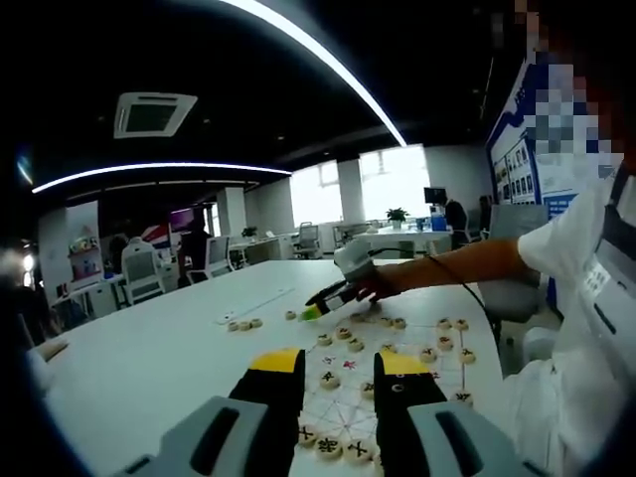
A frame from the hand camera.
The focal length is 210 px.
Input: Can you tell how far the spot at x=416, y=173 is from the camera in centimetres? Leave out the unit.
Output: 418
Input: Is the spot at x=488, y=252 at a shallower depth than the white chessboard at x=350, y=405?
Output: No
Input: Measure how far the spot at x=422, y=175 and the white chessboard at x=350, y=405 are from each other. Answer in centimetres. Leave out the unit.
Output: 481
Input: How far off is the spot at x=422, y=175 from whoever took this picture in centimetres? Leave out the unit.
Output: 412
